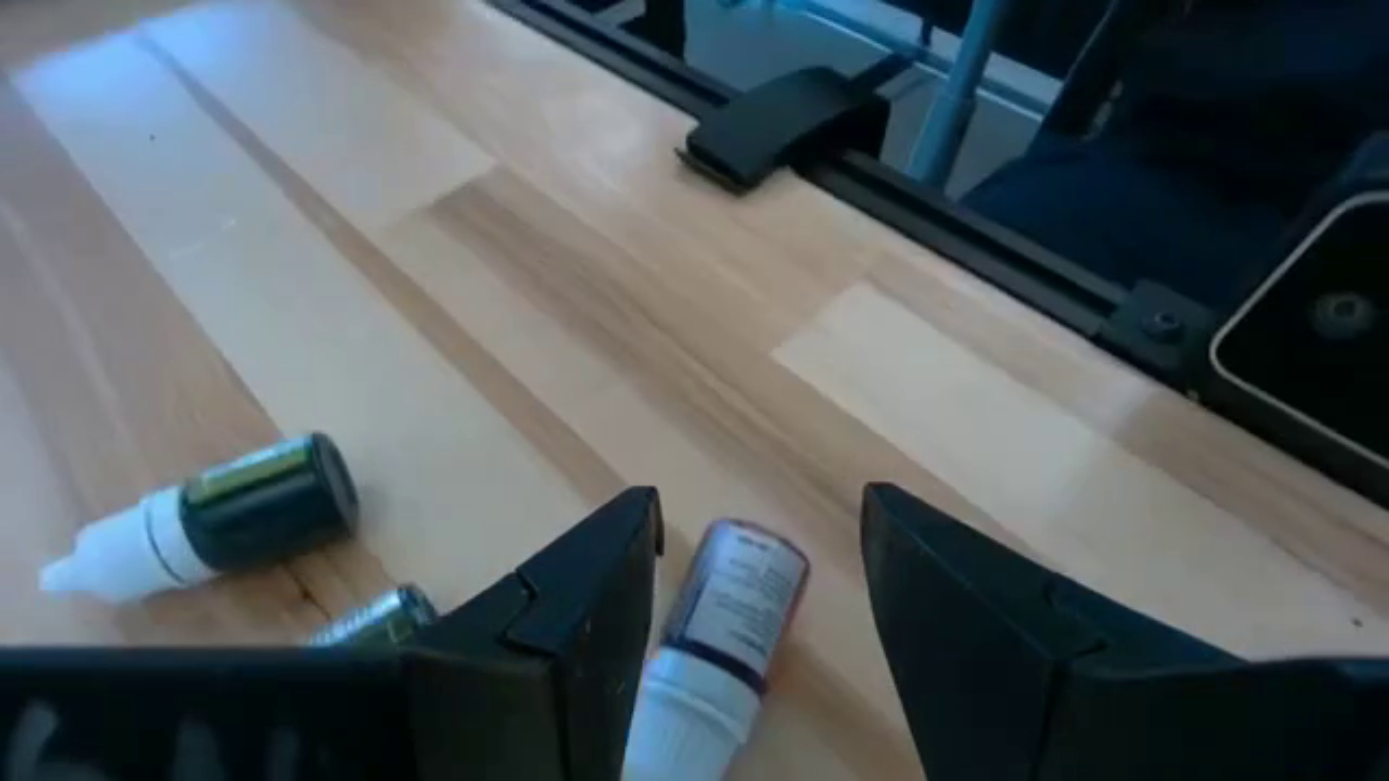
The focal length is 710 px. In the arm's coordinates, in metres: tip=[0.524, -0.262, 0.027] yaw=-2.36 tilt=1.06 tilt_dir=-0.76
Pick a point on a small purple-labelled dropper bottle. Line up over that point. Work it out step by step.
Small purple-labelled dropper bottle: at (728, 619)
Going straight down, the gripper lands at: (763, 533)
Gap right in the image ~ -0.006 m
Gap up in the image ~ -0.014 m
Image right, in the arm's axes = (cos(yaw), sin(yaw)) = (cos(-2.36), sin(-2.36)) = (-0.710, -0.704)
Image up, in the arm's axes = (-sin(yaw), cos(yaw)) = (0.704, -0.710)
Move = gap right * image right + gap up * image up = -0.006 * (-0.710, -0.704) + (-0.014) * (0.704, -0.710) = (-0.006, 0.014) m
New position = tip + move = (0.524, -0.262) + (-0.006, 0.014) = (0.518, -0.248) m
Length of the move = sqrt((-0.006)**2 + 0.014**2) = 0.015 m
Already lined up (within 0.02 m)? 0.015 < 0.02, so yes
